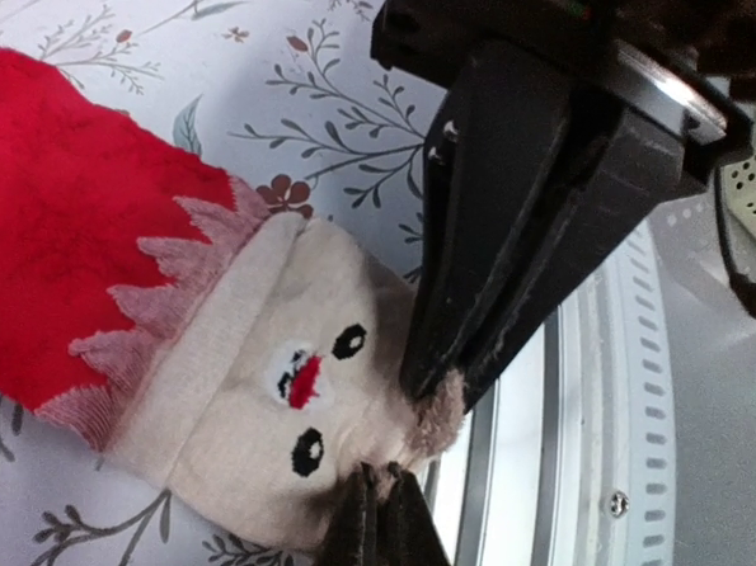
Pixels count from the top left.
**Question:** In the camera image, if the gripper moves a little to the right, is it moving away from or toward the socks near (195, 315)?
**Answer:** away from

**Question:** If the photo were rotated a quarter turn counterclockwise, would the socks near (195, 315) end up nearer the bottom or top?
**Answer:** bottom

